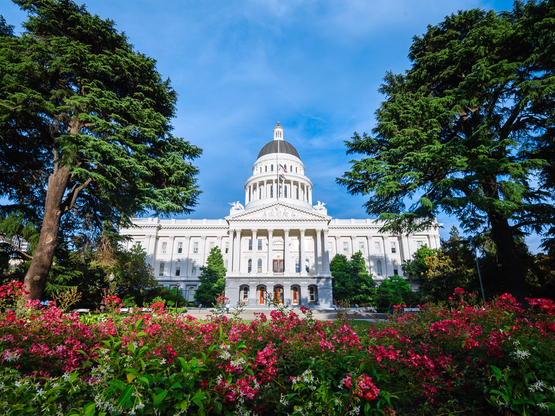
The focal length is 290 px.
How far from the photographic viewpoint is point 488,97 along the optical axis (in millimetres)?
15043

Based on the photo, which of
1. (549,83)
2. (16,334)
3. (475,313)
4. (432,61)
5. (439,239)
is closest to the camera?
(16,334)

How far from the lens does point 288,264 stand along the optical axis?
47.6 m

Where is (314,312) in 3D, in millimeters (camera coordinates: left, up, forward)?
(-4399, -12290, 34497)

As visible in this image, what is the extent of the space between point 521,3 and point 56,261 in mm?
30804

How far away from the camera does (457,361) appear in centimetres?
579

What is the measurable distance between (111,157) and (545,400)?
52.4ft

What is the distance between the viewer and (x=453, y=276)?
31.9 meters

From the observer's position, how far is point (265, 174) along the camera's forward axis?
63689 millimetres

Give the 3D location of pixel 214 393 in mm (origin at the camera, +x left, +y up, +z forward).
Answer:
(693, -2047, 3238)

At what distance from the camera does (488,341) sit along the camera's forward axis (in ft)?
16.6

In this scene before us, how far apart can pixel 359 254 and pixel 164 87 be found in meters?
40.1

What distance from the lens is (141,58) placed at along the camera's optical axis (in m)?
15.9

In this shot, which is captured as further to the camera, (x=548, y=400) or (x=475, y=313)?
(x=475, y=313)

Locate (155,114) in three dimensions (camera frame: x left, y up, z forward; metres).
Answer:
(6.50, 4.96, 15.62)

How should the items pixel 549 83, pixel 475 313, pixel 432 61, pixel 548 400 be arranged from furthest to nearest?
pixel 432 61 → pixel 549 83 → pixel 475 313 → pixel 548 400

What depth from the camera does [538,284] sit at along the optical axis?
66.3 ft

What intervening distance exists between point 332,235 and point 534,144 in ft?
157

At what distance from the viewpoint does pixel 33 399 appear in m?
2.55

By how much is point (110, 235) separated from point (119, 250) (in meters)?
8.23

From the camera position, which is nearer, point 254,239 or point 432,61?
point 432,61

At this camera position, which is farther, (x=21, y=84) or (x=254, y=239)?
(x=254, y=239)

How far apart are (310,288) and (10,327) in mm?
43600
